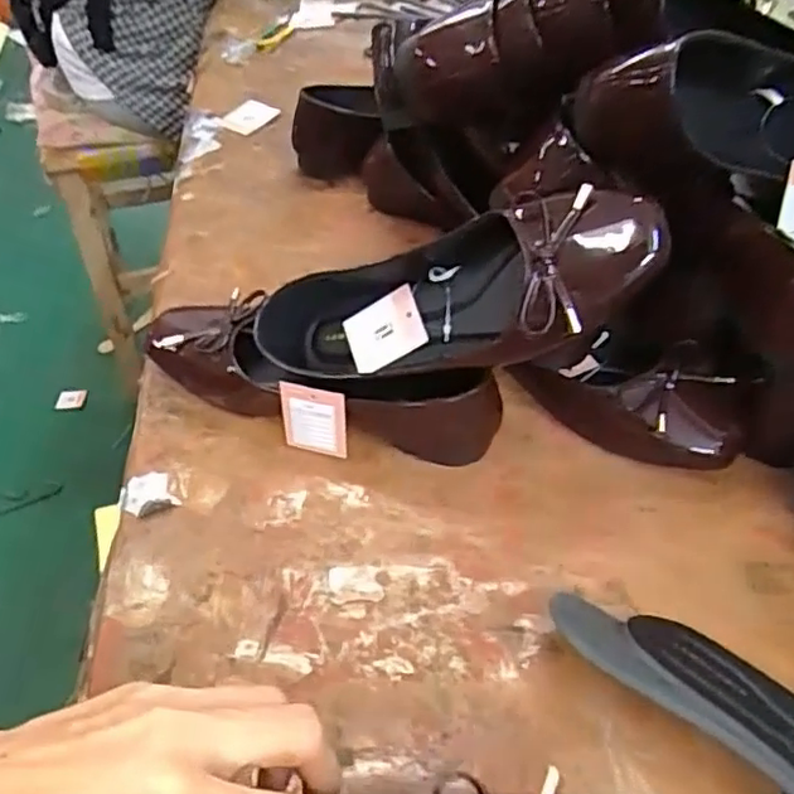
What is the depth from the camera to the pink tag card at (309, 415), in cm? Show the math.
Edges: (280, 382), (345, 458)
Real size across the line of sight ~ 6.0 cm
Size in pixels = sqrt((345 - 280)**2 + (458 - 382)**2) = 100 px
Focal length ~ 760 px
Depth = focal length * real size / size in pixels = 760 * 6.0 / 100 = 45.6 cm
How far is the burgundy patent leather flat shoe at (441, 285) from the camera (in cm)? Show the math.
Edges: (275, 367), (669, 230)
Real size across the line of sight ~ 23.4 cm
Size in pixels = sqrt((669 - 275)**2 + (367 - 230)**2) = 417 px
Depth = focal length * real size / size in pixels = 760 * 23.4 / 417 = 42.6 cm
